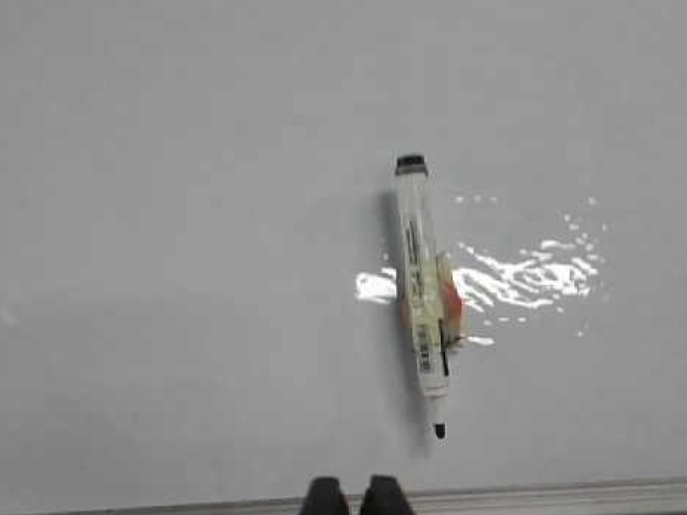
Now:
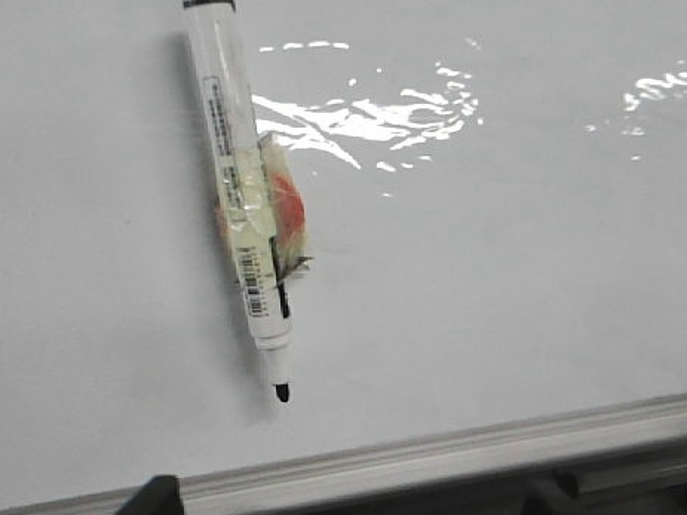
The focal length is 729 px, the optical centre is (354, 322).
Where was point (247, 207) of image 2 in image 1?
[425, 297]
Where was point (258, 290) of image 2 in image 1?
[429, 354]
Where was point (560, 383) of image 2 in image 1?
[657, 453]
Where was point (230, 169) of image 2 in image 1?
[416, 273]
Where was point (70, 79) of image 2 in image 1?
[318, 215]
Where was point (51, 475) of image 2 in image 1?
[274, 479]
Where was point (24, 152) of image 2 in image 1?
[285, 259]
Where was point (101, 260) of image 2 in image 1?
[324, 331]
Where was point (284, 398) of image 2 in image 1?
[440, 435]
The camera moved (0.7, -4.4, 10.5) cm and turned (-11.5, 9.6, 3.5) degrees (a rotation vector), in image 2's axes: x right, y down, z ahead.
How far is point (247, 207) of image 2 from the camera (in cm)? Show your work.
Same point in image 1: (425, 297)
Lens distortion: small
Corrected for the turn = (425, 297) rotated by (11.5, -9.6, -3.5) degrees = (296, 147)
Disparity in y = 147 − 207 = -60 px
Pixels from centre = 147 − 322 = -175 px
Depth = (focal length × move down − pixels from centre × move ahead) ÷ disparity = (729 × (-4.4) − (-175) × 10.5) ÷ (-60) = (-3207.6 − (-1837.5)) ÷ (-60) = -1370.1 ÷ (-60) = 22.8 cm
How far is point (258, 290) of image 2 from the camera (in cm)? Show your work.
Same point in image 1: (429, 354)
Lens distortion: small
Corrected for the turn = (429, 354) rotated by (11.5, -9.6, -3.5) degrees = (304, 206)
Disparity in y = 206 − 290 = -84 px
Pixels from centre = 206 − 322 = -116 px
Depth = (focal length × move down − pixels from centre × move ahead) ÷ disparity = (729 × (-4.4) − (-116) × 10.5) ÷ (-84) = (-3207.6 − (-1218)) ÷ (-84) = -1989.6 ÷ (-84) = 23.7 cm
